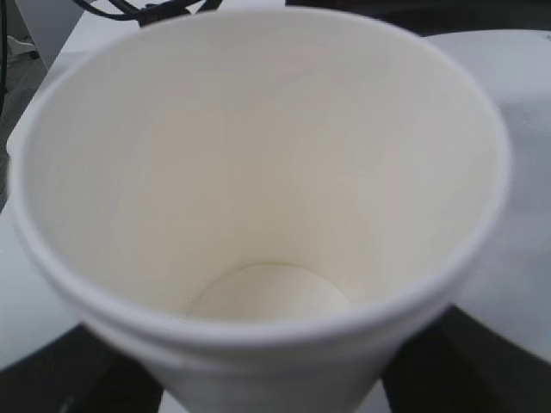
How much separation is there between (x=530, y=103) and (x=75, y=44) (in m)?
0.476

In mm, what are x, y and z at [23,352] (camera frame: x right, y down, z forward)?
(-114, 73, 191)

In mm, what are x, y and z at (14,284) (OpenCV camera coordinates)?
(-137, 49, 221)

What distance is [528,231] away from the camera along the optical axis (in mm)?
214

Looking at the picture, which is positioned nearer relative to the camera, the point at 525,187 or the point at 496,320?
the point at 496,320

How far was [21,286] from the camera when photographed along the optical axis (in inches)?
8.64

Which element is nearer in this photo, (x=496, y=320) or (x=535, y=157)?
(x=496, y=320)

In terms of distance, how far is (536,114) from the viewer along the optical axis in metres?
0.289

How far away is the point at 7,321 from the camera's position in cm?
20.4

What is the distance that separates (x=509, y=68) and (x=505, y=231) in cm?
18.5

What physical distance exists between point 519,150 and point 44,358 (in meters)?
0.274

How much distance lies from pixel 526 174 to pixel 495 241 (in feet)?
0.200

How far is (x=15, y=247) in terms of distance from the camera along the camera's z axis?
242 millimetres

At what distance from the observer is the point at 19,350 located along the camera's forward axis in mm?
192

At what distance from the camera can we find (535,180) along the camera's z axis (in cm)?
24.1

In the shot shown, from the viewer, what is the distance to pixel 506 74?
13.09 inches
